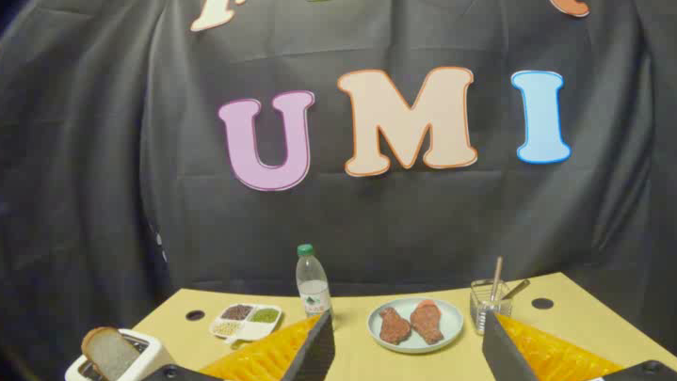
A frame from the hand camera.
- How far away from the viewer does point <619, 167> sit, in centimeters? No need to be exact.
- 67 cm
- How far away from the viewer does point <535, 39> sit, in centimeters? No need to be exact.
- 68 cm
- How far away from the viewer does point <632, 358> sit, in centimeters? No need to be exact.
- 28 cm
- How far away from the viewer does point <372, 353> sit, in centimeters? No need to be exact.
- 53 cm
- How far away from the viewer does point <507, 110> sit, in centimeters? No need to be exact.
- 73 cm
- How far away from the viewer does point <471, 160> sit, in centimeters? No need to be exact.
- 77 cm
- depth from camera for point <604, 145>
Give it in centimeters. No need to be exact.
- 65 cm
